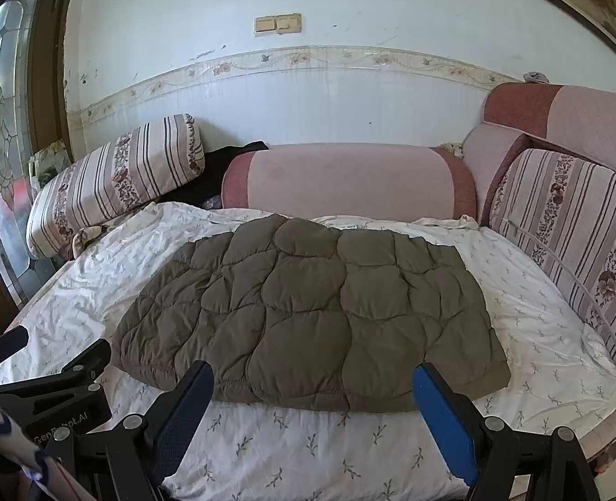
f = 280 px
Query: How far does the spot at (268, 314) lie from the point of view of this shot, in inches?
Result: I'd say 12.6 inches.
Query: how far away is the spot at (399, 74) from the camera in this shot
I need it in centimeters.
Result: I'd estimate 87.7 centimeters.
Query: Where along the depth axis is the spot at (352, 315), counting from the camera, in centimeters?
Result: Maybe 32.5 centimeters.
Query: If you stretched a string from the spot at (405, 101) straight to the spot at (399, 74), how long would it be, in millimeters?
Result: My estimate is 113 millimeters.
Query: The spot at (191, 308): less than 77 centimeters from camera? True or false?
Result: true
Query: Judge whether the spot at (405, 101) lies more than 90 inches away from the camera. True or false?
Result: false
